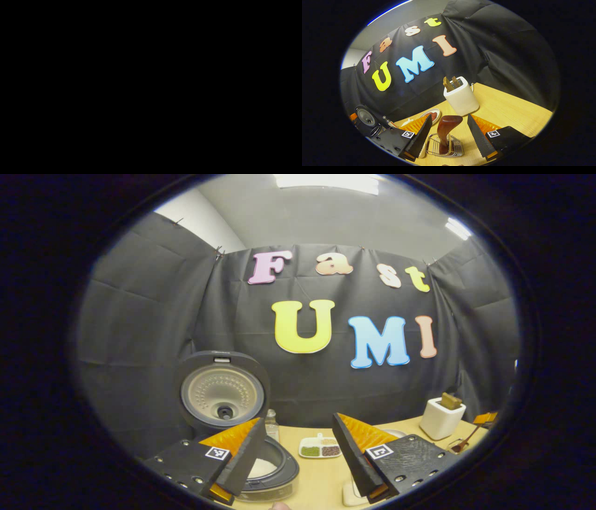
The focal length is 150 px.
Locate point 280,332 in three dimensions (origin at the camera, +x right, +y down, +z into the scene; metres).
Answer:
(-0.100, -0.073, 0.830)

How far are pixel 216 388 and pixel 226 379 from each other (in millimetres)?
42

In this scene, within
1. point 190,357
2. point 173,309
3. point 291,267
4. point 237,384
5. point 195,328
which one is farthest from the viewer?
point 291,267

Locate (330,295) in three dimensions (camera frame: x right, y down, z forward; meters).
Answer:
(0.203, -0.336, 0.852)

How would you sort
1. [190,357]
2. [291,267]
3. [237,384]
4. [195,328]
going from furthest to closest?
1. [291,267]
2. [195,328]
3. [237,384]
4. [190,357]

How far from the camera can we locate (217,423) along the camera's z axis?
1.045ft

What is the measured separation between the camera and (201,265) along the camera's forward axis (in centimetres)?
85.0

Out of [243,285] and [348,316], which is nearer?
[348,316]

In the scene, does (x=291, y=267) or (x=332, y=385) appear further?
(x=291, y=267)

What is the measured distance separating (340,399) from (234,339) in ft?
2.43

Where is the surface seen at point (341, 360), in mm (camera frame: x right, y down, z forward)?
(236, 99, 779)

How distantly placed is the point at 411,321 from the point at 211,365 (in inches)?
41.48

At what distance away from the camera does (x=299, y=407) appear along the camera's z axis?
0.77 m

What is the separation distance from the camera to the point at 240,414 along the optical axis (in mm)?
359

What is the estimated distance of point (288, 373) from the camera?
2.614ft

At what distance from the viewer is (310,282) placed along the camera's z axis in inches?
35.18

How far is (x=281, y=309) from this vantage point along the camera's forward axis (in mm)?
859

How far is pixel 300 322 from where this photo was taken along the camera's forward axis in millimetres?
844

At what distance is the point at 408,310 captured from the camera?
0.76 metres

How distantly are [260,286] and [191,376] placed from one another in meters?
0.83

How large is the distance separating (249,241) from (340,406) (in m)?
3.36

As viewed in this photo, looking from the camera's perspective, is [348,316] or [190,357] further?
[348,316]

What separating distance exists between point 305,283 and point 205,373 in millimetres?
838
